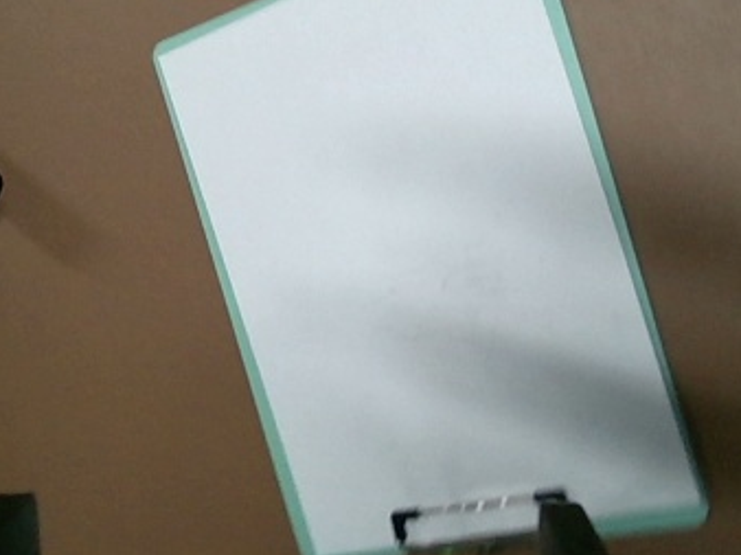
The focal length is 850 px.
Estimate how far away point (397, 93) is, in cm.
42.9
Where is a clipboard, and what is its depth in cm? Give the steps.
Location: (386, 130)
Edges: (230, 319), (619, 204)
Apparent size = sqrt((619 - 230)^2 + (319 - 204)^2) = 406 px
Real size ≈ 22.1 cm
Depth = focal length * real size / apparent size = 850 * 22.1 / 406 = 46.3 cm
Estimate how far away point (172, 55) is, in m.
0.477
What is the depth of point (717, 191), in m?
0.378
